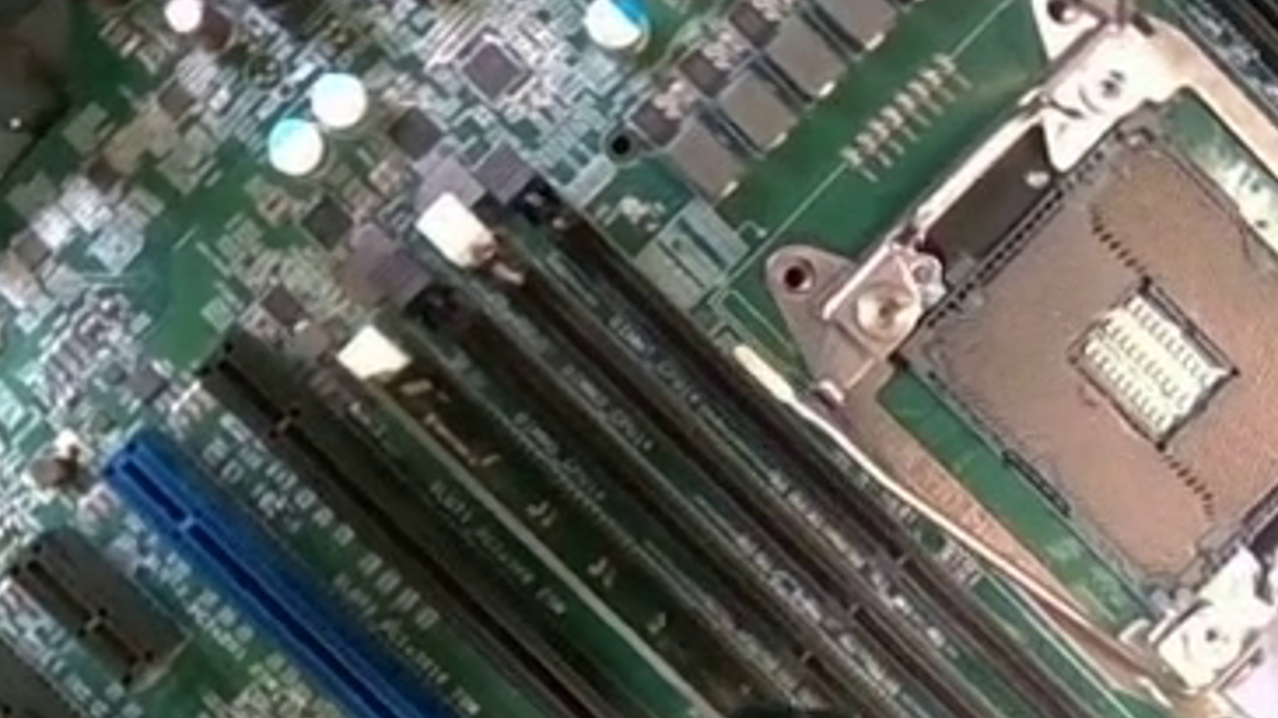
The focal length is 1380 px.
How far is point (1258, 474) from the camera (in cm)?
20.7
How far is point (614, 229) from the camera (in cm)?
20.7
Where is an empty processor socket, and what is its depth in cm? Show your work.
Location: (1150, 369)
Endpoints: (1038, 478), (1263, 243)
Size in pixels = √((1263 - 1038)² + (478 - 243)²) = 325 px
Real size ≈ 4.8 cm
Distance from the camera = focal length · real size / size in pixels = 1380 · 4.8 / 325 = 20.4 cm
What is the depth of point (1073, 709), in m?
0.208
